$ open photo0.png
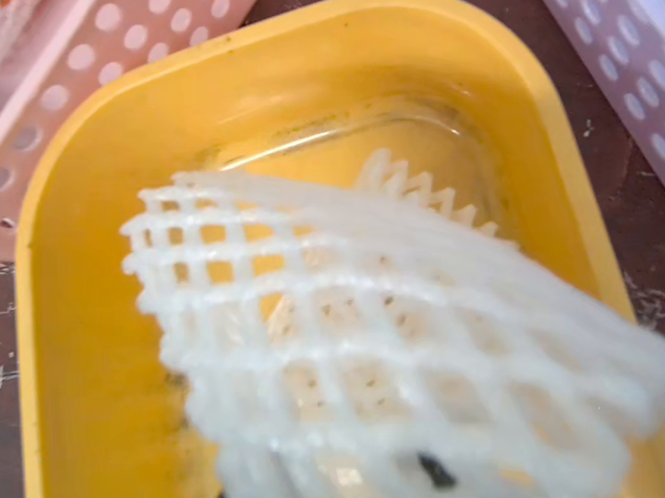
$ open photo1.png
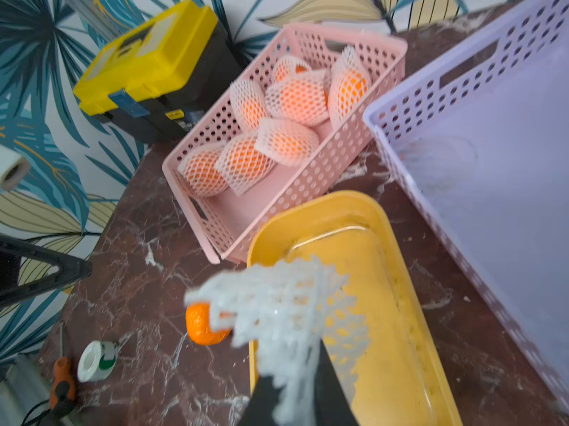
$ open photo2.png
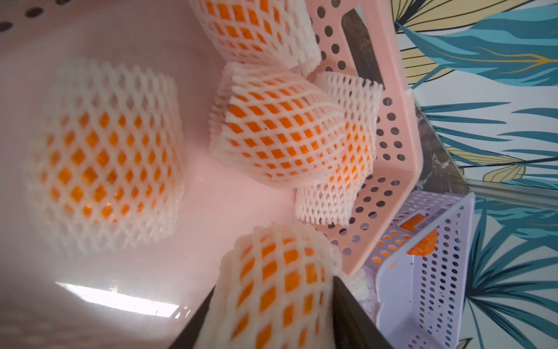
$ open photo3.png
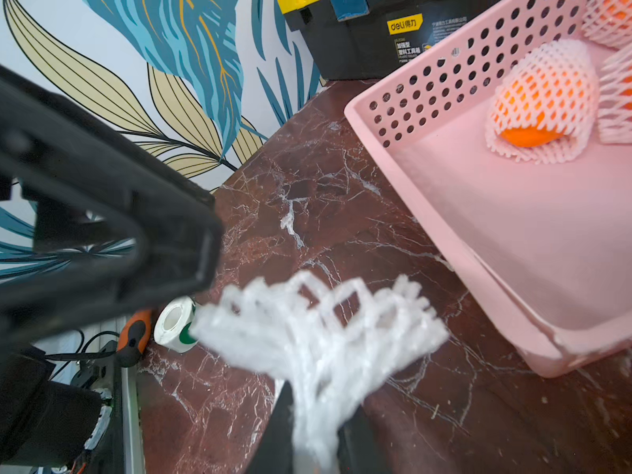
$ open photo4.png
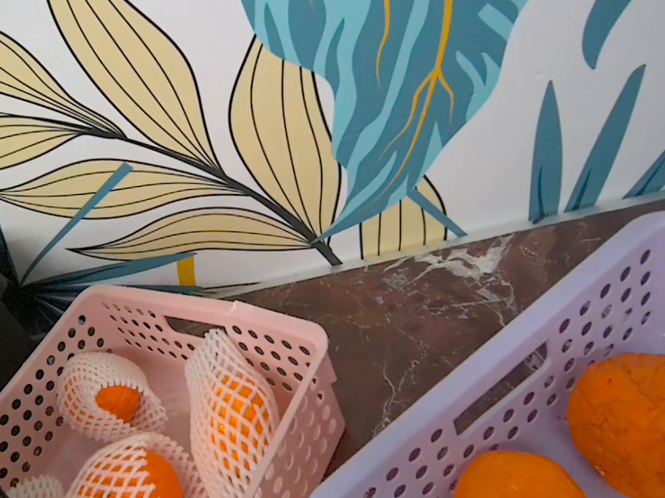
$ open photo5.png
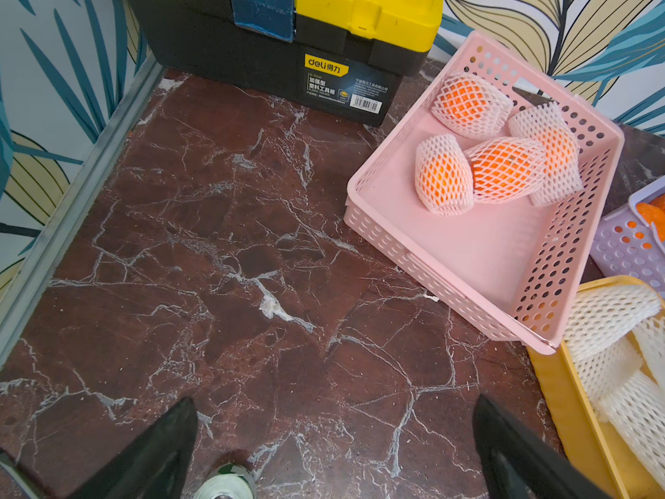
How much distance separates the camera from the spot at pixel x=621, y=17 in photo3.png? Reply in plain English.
Somewhere near 22.7 cm.
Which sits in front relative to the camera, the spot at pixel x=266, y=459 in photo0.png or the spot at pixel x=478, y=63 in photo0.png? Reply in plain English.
The spot at pixel x=266, y=459 in photo0.png is nearer.
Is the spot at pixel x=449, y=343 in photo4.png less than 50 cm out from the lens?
Yes
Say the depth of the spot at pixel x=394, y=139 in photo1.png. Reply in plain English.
Roughly 30.7 cm.
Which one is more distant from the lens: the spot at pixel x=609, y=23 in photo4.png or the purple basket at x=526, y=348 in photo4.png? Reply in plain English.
The spot at pixel x=609, y=23 in photo4.png.
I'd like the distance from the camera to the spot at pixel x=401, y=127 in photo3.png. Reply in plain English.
29.6 cm, roughly.
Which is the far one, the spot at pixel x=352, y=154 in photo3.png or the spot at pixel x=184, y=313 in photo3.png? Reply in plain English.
The spot at pixel x=352, y=154 in photo3.png is farther.
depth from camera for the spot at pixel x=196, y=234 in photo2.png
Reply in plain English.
Estimated at 17.3 cm.
